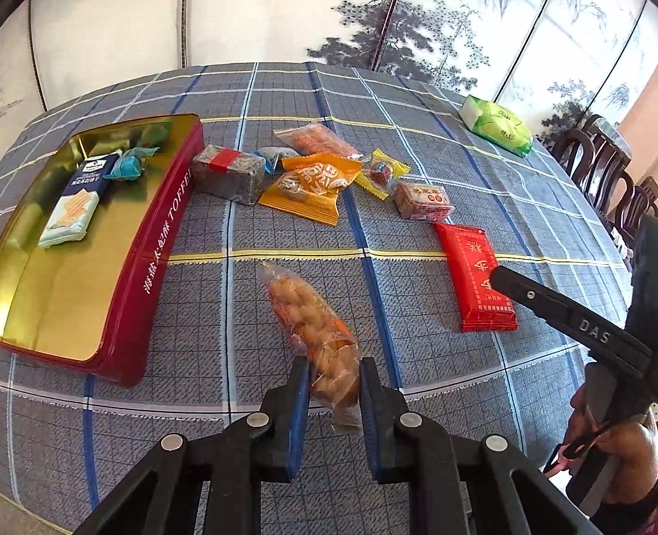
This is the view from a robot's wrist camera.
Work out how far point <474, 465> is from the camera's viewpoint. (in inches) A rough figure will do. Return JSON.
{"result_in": 2}

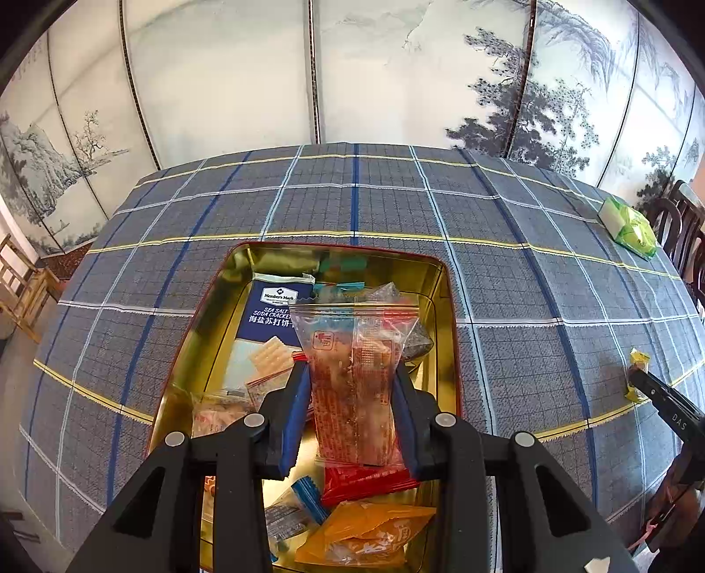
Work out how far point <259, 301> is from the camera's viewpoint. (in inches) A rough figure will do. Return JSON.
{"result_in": 8}

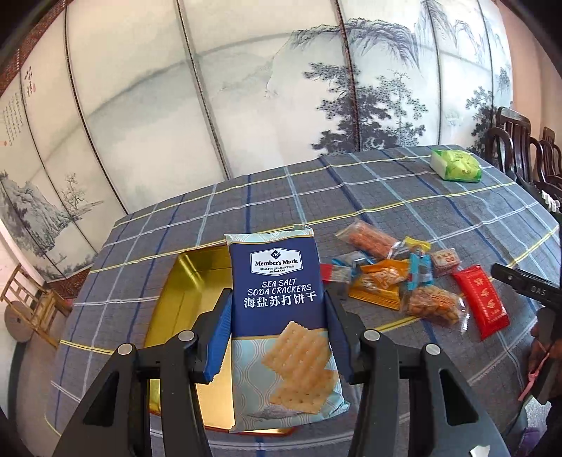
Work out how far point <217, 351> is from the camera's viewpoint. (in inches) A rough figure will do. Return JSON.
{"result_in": 3}

